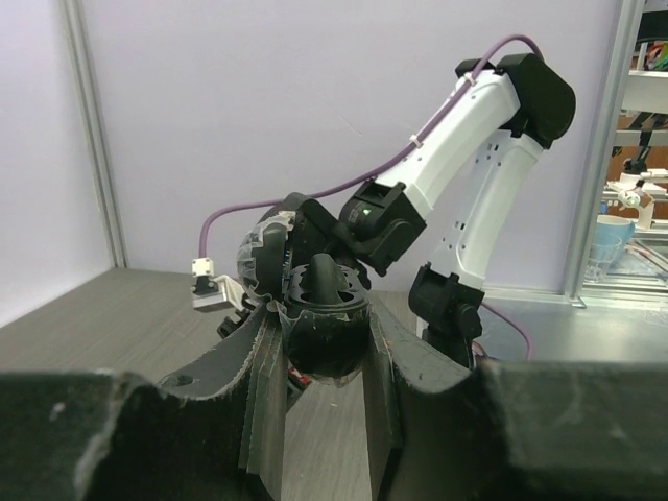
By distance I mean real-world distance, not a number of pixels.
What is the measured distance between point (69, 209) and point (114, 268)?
0.175 meters

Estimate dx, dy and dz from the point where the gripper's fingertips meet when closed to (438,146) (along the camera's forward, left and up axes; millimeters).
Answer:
(271, -110, 127)

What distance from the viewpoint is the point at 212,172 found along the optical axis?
2.875 feet

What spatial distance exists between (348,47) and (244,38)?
20.1 cm

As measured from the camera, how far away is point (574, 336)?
67.0cm

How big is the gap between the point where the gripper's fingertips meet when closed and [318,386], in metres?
0.430

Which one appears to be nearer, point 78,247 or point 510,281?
point 510,281

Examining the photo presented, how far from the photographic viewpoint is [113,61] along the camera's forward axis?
840mm

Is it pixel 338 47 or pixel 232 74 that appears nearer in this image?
pixel 338 47

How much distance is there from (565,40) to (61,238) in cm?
103.1

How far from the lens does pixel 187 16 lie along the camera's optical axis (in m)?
0.781

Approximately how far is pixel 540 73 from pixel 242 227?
0.643m

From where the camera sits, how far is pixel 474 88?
1.431 ft

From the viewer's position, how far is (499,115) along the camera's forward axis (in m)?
0.440

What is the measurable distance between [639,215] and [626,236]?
31.3cm

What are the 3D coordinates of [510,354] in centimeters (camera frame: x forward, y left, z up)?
(62.0, -26.8, -15.4)

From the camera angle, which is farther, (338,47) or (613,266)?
(613,266)

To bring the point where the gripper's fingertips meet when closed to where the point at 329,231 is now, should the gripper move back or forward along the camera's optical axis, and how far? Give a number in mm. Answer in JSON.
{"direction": "forward", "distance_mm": 239}

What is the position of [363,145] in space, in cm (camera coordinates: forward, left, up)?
(79.2, -5.6, 20.7)

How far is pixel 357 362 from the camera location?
12.0 cm

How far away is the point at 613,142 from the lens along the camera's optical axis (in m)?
0.707

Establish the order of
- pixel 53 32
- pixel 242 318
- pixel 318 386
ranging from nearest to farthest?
pixel 242 318 → pixel 318 386 → pixel 53 32

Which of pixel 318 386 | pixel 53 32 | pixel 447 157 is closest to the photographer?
pixel 447 157

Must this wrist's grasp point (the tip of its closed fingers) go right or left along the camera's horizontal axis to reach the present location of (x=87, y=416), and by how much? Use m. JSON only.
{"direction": "left", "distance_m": 0.016}

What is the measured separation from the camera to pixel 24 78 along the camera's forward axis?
2.436 ft

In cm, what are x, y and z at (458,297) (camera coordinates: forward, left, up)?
(49.9, -15.1, -5.5)

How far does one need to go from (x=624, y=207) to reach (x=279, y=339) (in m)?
1.357
